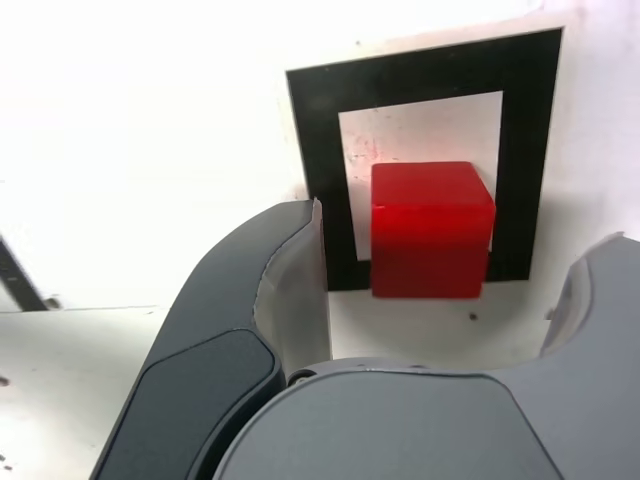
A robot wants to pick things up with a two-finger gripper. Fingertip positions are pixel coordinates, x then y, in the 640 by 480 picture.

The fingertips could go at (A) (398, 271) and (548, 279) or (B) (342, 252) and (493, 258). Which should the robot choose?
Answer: B

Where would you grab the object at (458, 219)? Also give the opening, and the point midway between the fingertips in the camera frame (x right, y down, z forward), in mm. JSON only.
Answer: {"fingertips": [[343, 218], [498, 216]], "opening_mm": 63, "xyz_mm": [42, -10, 161]}

